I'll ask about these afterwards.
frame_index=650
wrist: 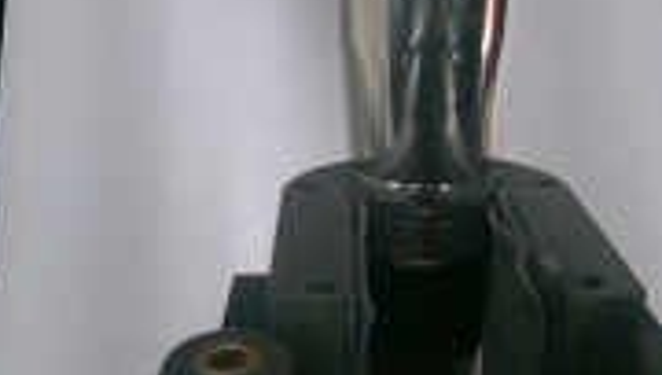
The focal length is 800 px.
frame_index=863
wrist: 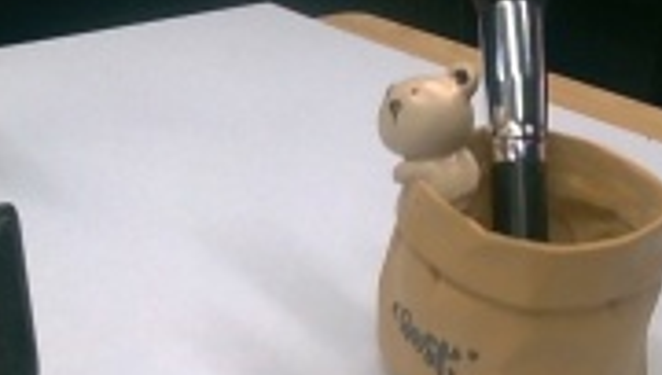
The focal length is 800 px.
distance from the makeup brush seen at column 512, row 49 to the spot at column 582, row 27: 151 cm.
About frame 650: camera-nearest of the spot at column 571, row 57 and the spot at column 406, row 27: The spot at column 406, row 27.
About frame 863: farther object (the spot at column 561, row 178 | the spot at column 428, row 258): The spot at column 561, row 178.
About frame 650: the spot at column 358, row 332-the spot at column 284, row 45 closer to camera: The spot at column 358, row 332.
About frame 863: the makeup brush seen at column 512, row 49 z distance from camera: 24 cm.
